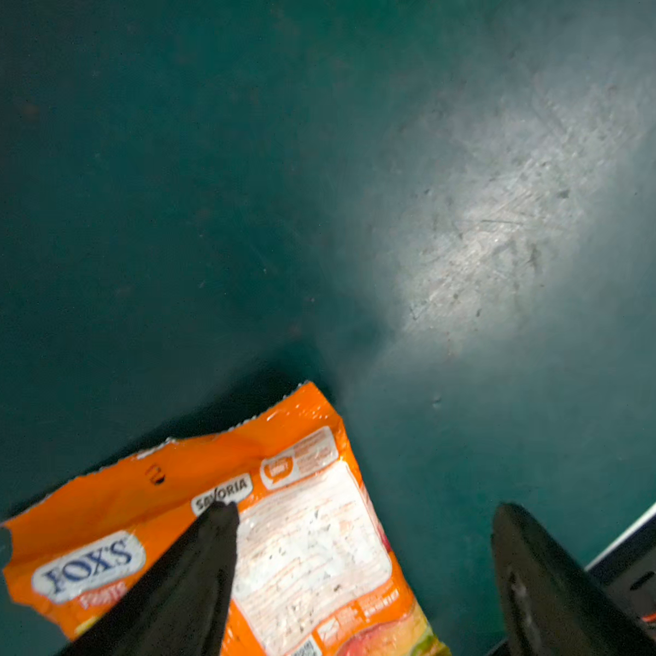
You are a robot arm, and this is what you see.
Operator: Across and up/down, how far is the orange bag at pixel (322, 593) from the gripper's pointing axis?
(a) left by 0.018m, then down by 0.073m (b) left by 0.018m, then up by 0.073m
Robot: a
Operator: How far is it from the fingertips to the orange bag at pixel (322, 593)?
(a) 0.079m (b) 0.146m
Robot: a
